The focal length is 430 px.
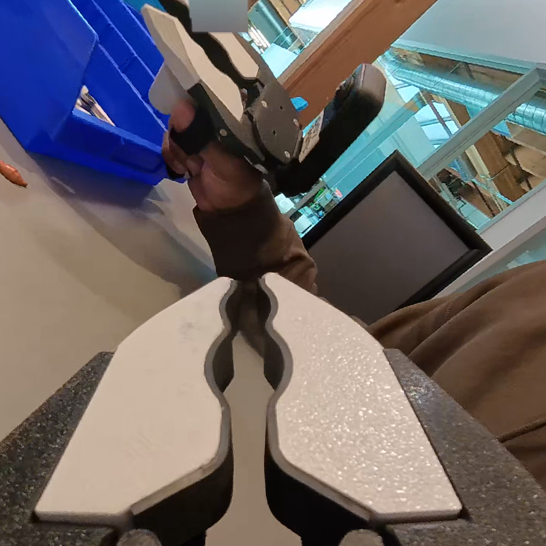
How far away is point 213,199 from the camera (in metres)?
0.39

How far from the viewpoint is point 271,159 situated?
0.36 meters

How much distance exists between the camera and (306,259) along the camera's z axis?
453 mm

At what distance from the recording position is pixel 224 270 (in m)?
0.44

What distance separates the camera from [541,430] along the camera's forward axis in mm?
284

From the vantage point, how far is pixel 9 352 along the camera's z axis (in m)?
0.19

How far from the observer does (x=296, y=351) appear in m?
0.09
